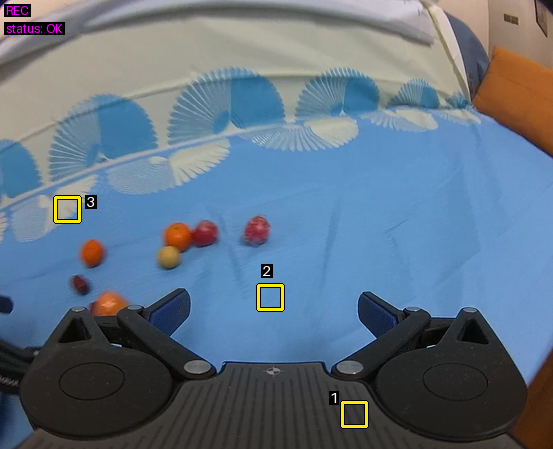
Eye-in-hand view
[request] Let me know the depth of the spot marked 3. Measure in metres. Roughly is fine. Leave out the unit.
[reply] 0.39
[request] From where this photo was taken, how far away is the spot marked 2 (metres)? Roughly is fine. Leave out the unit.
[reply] 0.24
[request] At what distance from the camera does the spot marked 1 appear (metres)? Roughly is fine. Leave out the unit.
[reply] 0.04
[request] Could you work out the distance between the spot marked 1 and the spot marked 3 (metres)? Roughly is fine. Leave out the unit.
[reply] 0.56
